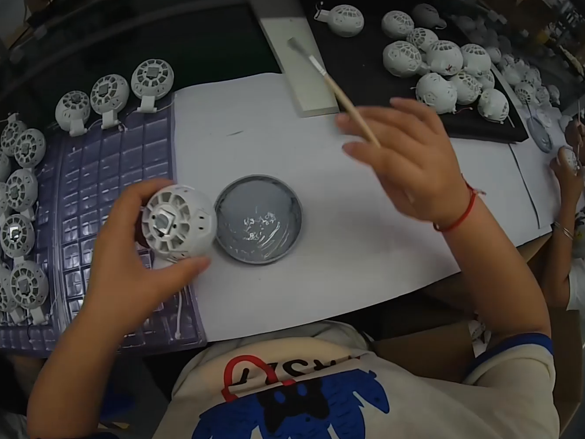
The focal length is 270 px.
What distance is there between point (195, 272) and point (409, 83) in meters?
0.407

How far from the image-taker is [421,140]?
18.5 cm

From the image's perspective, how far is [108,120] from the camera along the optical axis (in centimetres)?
30.4

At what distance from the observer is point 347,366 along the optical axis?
0.789 feet

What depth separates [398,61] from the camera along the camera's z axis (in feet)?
1.093

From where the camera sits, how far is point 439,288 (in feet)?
1.151

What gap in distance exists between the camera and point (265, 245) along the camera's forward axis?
29.4 centimetres

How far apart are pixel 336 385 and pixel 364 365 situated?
47 mm

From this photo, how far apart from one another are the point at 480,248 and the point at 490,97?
0.993ft

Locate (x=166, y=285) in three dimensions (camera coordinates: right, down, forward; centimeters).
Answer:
(-9.3, 4.7, 17.8)

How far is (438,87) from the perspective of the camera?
30.3cm

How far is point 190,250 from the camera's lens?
7.54 inches

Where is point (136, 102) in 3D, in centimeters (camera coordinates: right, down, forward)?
(-23.1, -17.5, 32.2)

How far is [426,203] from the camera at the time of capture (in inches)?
7.86

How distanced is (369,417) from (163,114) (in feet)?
1.424

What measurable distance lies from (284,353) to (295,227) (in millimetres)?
166

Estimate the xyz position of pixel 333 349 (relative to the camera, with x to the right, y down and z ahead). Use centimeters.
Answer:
(5.3, 17.2, 32.5)

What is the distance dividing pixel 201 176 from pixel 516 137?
586mm
